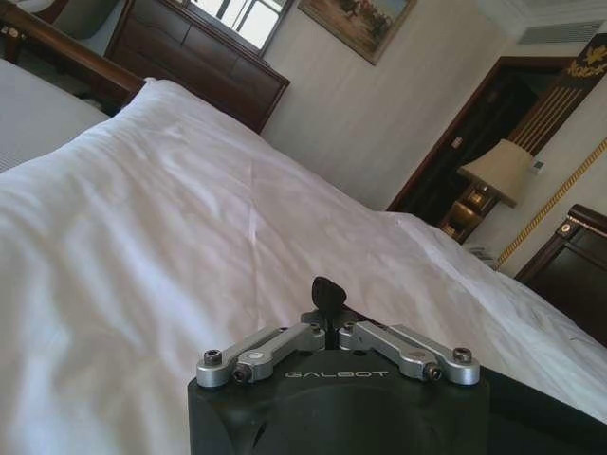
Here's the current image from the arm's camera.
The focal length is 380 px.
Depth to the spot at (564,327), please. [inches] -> 59.9 in
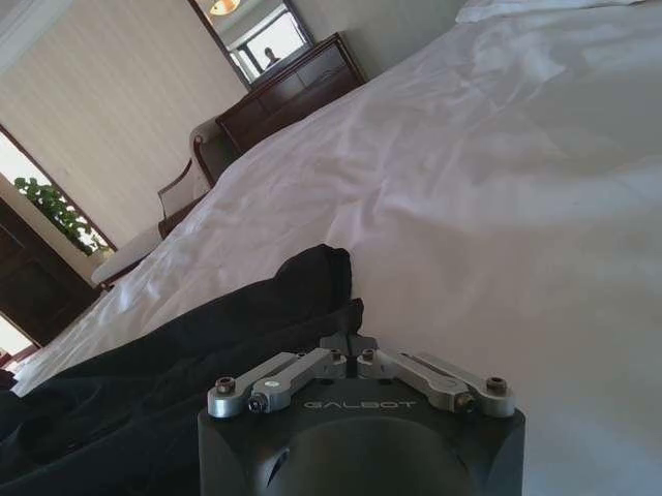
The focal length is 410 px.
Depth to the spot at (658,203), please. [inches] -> 8.0 in
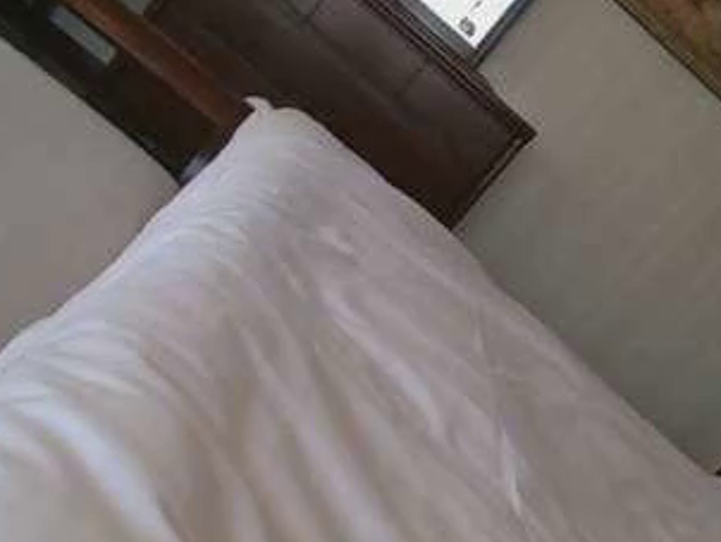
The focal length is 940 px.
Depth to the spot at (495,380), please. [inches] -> 35.9 in
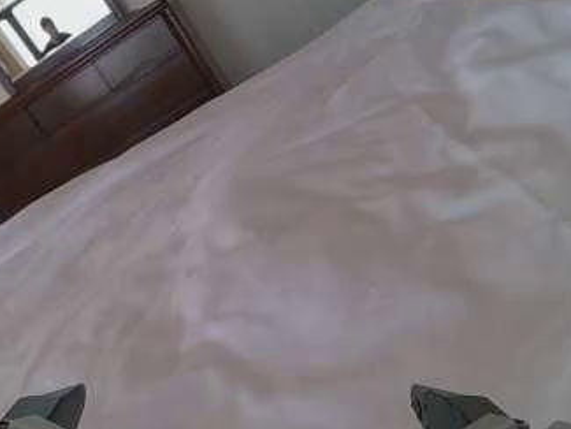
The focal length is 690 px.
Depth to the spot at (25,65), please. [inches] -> 127.8 in
